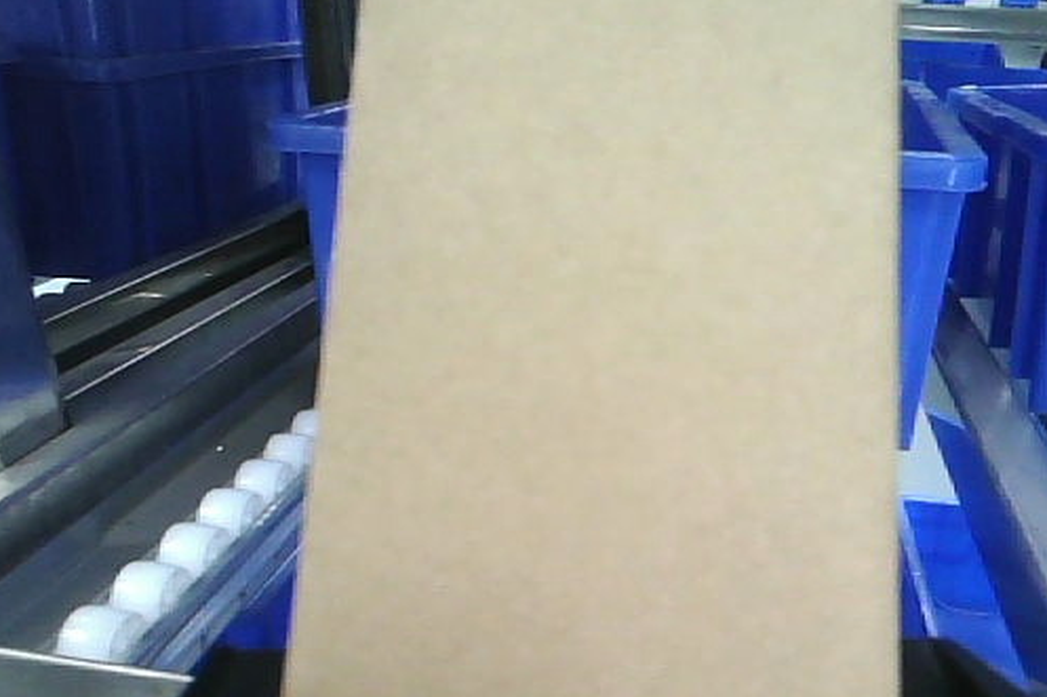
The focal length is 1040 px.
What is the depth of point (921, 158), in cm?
46.1
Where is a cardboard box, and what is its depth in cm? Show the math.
Position in the image: (599, 380)
Opposite edges: (314, 463), (894, 463)
Size in the image = 894 - 314 = 580 px
True size ≈ 4.7 cm
Depth = focal length · true size / size in the image = 1040 · 4.7 / 580 = 8.4 cm
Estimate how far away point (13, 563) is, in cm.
46.6
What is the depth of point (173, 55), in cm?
88.1
